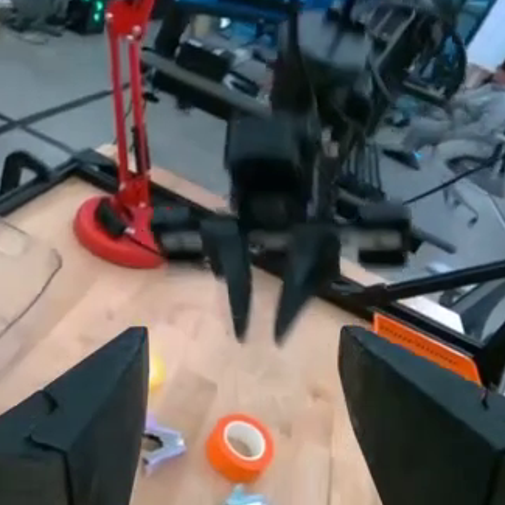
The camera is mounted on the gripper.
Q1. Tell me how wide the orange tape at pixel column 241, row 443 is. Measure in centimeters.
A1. 5.8 cm

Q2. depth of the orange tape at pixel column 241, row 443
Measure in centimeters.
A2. 49.8 cm

